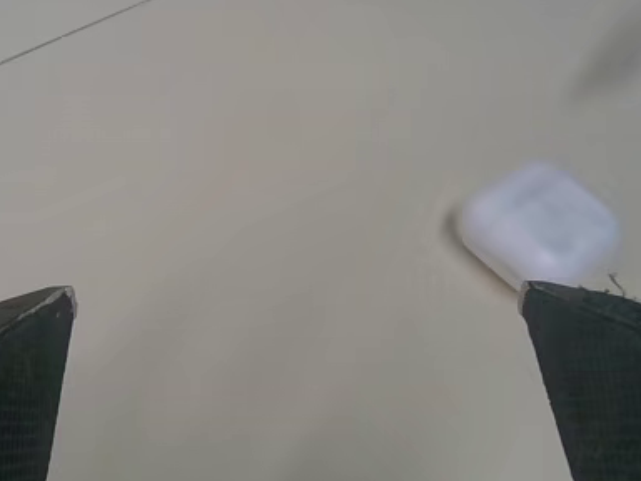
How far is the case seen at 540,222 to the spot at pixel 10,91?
7.8 inches

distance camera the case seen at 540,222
9.4 inches

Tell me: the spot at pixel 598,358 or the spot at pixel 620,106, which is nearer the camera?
the spot at pixel 598,358

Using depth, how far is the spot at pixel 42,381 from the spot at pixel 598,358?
2.8 inches

